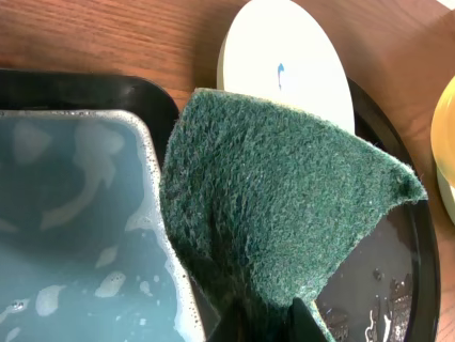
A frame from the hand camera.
In reality, the green scouring sponge is 0.057 metres wide.
From the viewpoint of this photo, the green scouring sponge is 0.088 metres away.
